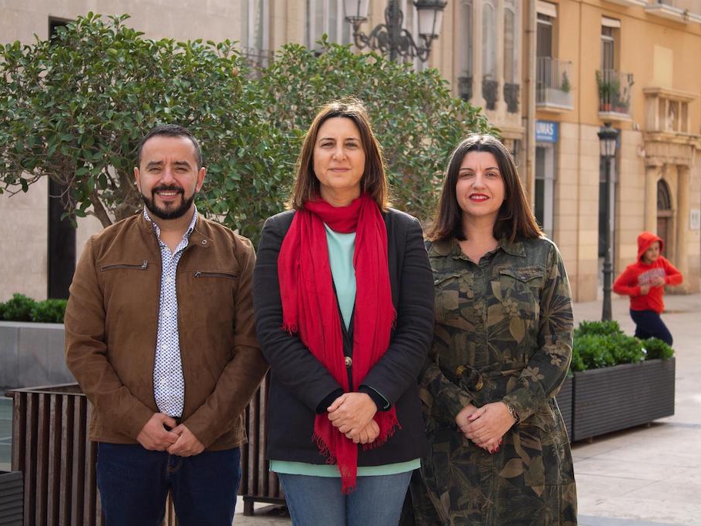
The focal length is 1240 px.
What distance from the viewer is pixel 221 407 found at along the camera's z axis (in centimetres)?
434

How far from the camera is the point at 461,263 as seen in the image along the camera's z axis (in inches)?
188

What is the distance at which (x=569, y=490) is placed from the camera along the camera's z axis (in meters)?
4.77

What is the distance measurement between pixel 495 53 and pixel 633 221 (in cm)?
772

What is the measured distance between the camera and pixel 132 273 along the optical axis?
14.5 ft

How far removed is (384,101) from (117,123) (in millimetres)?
4040

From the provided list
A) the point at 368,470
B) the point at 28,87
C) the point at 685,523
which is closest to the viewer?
the point at 368,470

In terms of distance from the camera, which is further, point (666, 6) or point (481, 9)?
point (666, 6)

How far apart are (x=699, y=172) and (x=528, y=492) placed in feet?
120

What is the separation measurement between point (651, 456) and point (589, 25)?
25.1 metres

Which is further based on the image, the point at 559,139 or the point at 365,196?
the point at 559,139

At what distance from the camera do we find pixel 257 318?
13.9 ft

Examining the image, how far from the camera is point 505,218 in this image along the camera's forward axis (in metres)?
4.83

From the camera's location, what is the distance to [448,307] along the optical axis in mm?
4675

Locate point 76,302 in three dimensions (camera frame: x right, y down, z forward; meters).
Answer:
(-0.98, 0.14, 4.41)

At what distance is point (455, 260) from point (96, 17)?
5.66m

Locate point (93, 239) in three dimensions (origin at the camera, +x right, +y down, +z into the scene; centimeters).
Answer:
(-93, -8, 447)

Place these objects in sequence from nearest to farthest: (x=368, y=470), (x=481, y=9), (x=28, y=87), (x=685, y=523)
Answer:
(x=368, y=470), (x=685, y=523), (x=28, y=87), (x=481, y=9)

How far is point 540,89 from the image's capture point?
3190 cm

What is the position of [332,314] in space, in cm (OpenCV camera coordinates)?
(-6, 17, 413)

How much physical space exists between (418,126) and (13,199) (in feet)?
22.9

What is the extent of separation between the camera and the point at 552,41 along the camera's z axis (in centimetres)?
3270

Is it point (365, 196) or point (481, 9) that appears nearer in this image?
point (365, 196)
